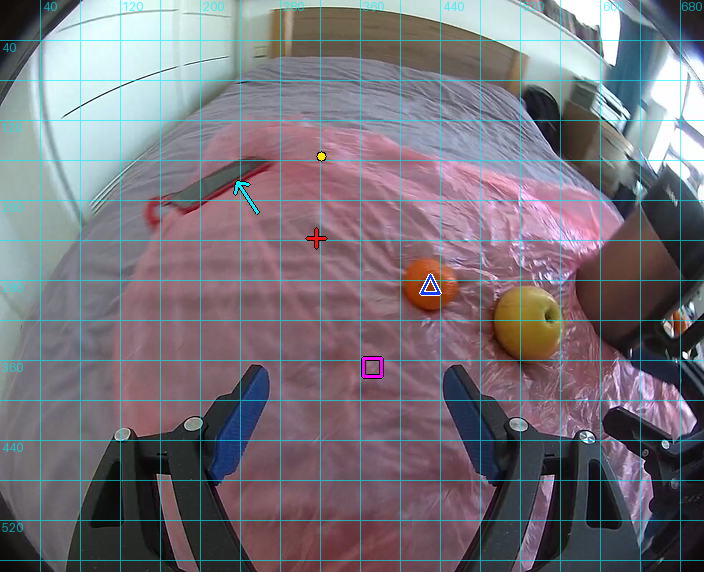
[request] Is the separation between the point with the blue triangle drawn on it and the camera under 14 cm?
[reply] No
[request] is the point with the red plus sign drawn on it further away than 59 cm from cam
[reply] No
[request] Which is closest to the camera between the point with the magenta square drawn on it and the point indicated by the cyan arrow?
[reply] point with the magenta square drawn on it
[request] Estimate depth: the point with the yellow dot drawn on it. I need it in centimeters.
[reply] 30.8
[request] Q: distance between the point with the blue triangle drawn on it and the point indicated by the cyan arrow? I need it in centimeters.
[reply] 29.5
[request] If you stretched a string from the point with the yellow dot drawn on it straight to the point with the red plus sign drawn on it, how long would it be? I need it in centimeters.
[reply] 13.9
